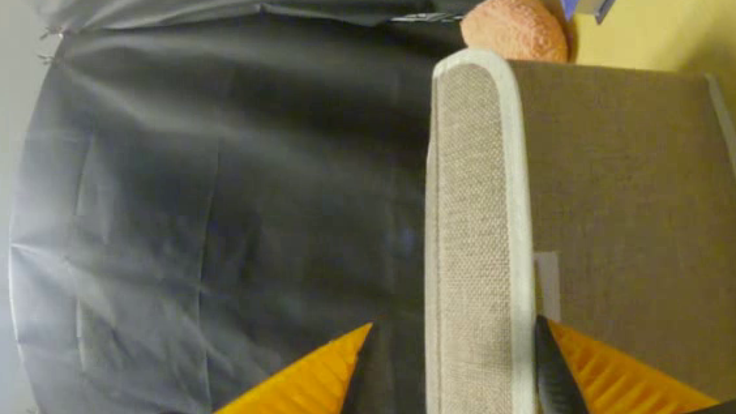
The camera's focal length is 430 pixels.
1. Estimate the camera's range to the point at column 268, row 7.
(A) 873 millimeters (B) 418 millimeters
A
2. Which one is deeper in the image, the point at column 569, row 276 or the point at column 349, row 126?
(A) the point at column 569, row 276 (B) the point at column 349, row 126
B
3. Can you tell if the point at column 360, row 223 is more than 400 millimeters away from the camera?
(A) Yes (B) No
A
